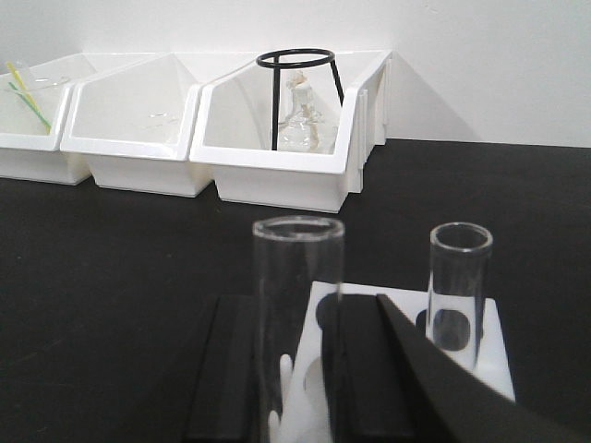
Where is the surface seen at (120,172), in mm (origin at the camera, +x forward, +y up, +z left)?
(497, 39, 190)

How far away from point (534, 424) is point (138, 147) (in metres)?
0.446

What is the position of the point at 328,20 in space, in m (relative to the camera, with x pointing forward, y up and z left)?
(0.562, 0.230, -0.040)

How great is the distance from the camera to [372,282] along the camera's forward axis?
342mm

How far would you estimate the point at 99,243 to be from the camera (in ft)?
1.366

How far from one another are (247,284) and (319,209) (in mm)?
120

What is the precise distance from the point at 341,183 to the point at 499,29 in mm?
269

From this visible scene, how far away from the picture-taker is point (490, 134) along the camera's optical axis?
1.844ft

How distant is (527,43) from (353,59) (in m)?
0.193

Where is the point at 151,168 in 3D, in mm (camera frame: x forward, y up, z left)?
(477, 41, 150)

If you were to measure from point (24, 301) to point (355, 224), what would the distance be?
0.899 feet

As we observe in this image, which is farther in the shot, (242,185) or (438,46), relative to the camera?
(438,46)

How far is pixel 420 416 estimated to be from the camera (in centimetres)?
7.1

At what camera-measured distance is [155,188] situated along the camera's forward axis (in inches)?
19.46

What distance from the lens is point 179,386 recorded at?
7.7 cm

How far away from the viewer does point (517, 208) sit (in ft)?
1.400

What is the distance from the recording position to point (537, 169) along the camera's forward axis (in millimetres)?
496

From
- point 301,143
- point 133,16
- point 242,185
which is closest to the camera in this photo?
point 242,185

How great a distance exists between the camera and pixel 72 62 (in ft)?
2.199

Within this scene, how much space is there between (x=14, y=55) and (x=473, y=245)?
2.796 ft

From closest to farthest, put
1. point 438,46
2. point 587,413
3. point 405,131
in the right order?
point 587,413 < point 438,46 < point 405,131

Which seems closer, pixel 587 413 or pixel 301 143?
pixel 587 413

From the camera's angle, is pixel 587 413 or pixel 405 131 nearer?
pixel 587 413
